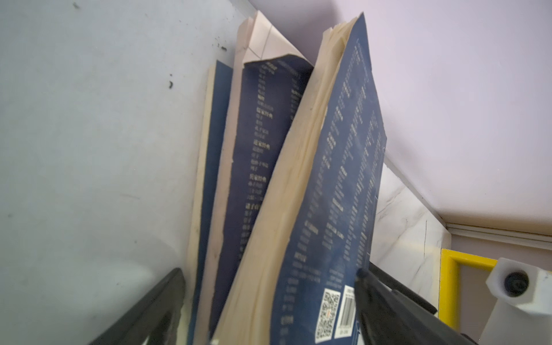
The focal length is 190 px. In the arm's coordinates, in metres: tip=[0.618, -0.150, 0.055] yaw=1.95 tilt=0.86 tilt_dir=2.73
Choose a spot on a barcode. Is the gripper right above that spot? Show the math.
Barcode: at (346, 320)
Where the gripper would land: (237, 264)
Error right in the picture ≈ 0.070 m
Error up in the picture ≈ -0.043 m
Picture right, in the arm's axes = (cos(yaw), sin(yaw)) = (cos(1.95), sin(1.95)) = (-0.370, 0.929)
Picture up, in the arm's axes = (-sin(yaw), cos(yaw)) = (-0.929, -0.370)
Move = error right × picture right + error up × picture up = 0.070 × (-0.370, 0.929) + (-0.043) × (-0.929, -0.370) = (0.014, 0.081) m
Target = tip + move = (0.618, -0.150) + (0.014, 0.081) = (0.632, -0.069) m
Distance to move = √(0.014² + 0.081²) = 0.082 m
Lined up (within 0.02 m)? 0.082 ≥ 0.02, so no
